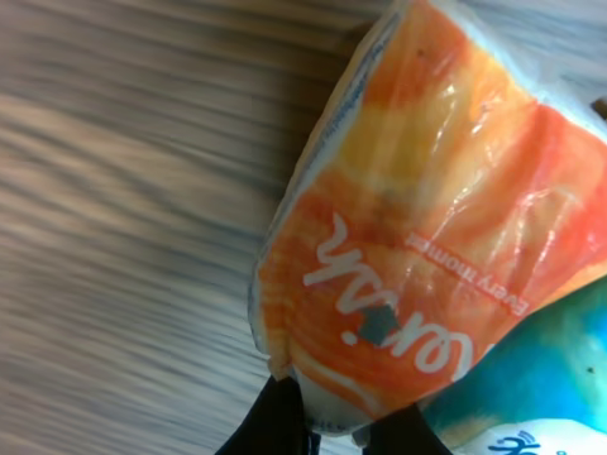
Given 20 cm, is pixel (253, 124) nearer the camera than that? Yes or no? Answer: yes
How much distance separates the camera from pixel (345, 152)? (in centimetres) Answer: 6.7 cm
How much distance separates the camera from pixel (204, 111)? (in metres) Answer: 0.092 m
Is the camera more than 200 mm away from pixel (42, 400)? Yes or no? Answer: no
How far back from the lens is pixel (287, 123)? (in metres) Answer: 0.089 m
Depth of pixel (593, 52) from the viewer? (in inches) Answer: 3.0 in
